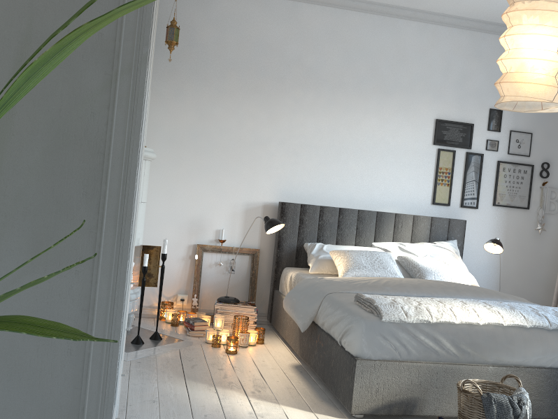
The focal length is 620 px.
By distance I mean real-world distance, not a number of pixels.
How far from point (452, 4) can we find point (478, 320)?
2954mm

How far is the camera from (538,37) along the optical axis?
249 cm

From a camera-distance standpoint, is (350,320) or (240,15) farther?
(240,15)

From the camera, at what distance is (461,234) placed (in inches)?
215

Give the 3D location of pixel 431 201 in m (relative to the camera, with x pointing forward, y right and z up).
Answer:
(5.57, 1.36, 0.08)

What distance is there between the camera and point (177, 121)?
507 centimetres

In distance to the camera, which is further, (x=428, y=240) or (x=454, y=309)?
(x=428, y=240)

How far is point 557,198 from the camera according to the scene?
229 inches

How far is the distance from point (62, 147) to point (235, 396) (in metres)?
2.32

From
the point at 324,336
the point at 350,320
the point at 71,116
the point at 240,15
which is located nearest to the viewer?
the point at 71,116

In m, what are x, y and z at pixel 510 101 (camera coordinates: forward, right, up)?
(2.59, 0.96, 0.45)

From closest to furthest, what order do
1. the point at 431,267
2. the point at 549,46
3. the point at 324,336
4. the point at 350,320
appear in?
the point at 549,46, the point at 350,320, the point at 324,336, the point at 431,267

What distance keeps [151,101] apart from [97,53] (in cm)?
376

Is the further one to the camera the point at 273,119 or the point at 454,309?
the point at 273,119

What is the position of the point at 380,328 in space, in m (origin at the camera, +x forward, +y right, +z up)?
(3.19, 0.52, -0.61)

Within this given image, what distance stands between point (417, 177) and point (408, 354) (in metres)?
2.60

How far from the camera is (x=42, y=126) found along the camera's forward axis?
1.34m

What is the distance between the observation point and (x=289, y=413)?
3193 millimetres

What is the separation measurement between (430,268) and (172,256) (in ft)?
6.78

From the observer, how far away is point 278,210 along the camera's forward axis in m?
5.19

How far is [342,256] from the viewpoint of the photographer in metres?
4.65

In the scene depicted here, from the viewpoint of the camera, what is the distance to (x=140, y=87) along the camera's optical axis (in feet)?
4.50

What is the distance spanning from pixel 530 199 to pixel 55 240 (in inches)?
206
